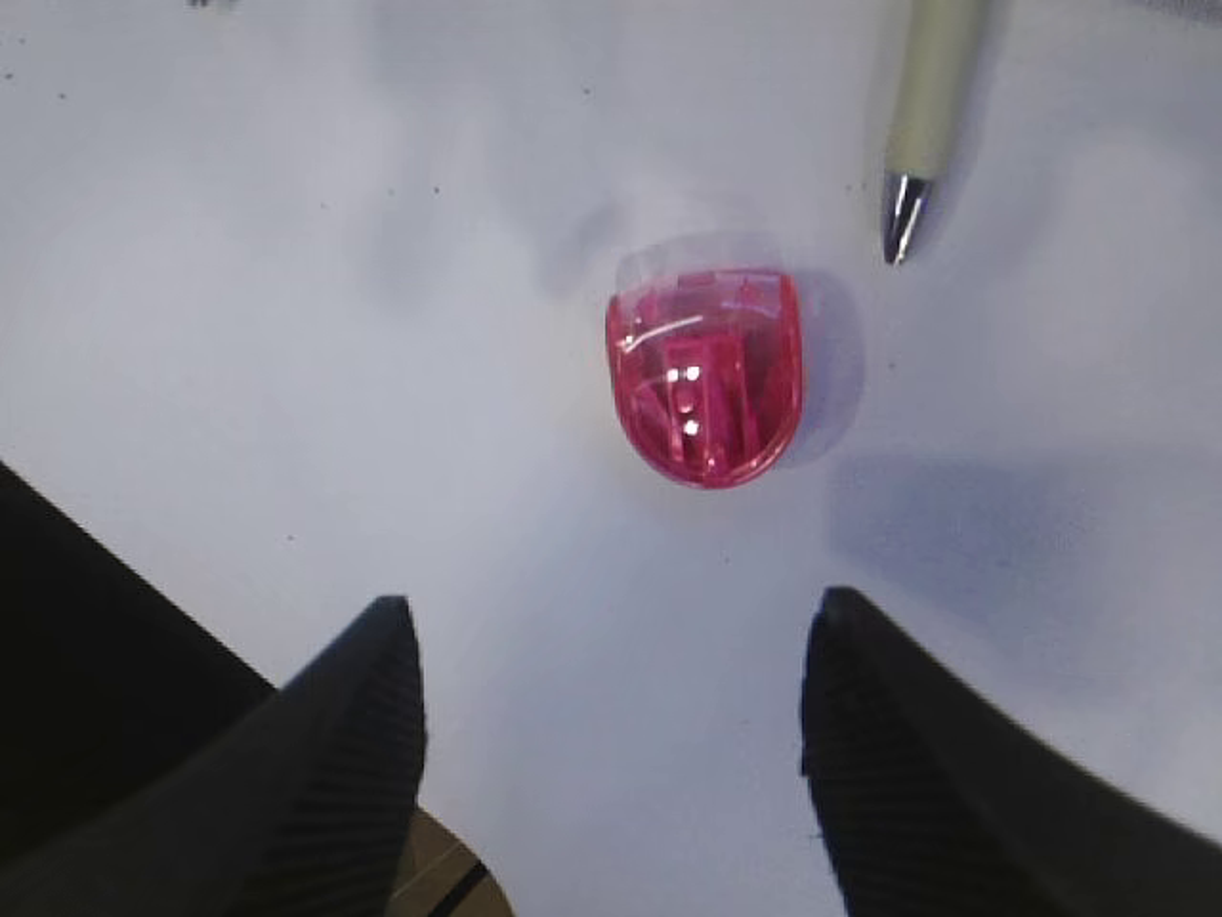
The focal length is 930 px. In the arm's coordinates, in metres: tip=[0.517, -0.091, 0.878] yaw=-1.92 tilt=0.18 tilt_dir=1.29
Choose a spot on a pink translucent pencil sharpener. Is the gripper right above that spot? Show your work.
Pink translucent pencil sharpener: at (701, 342)
Spot straight below the gripper: (659, 412)
Error right in the picture: about 0.007 m
Error up in the picture: about 0.014 m
Picture right, in the arm's axes = (cos(yaw), sin(yaw)) = (cos(-1.92), sin(-1.92)) = (-0.342, -0.940)
Picture up, in the arm's axes = (-sin(yaw), cos(yaw)) = (0.940, -0.342)
Move = error right * picture right + error up * picture up = 0.007 * (-0.342, -0.940) + 0.014 * (0.940, -0.342) = (0.011, -0.011) m
Goal = tip + move = (0.517, -0.091) + (0.011, -0.011) = (0.528, -0.102) m
Length of the move = sqrt(0.011^2 + (-0.011)^2) = 0.016 m
Lined up (within 0.02 m)? 0.016 < 0.02, so yes
